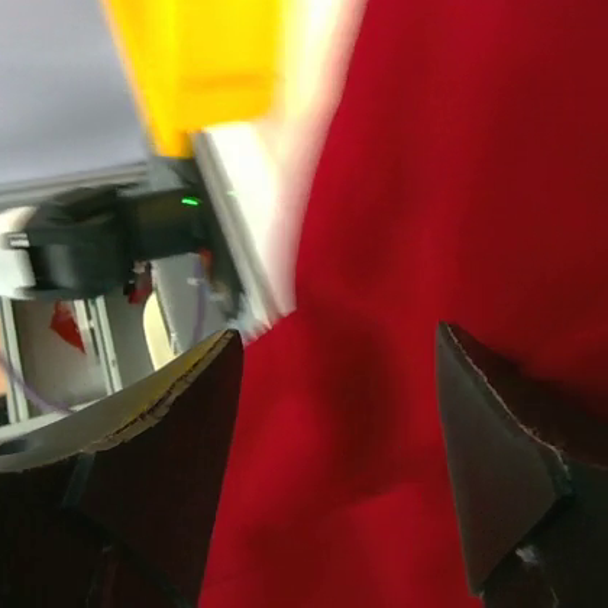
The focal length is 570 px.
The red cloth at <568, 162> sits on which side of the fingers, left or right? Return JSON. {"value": "right"}
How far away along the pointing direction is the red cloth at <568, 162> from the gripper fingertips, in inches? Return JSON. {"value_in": 0.7}
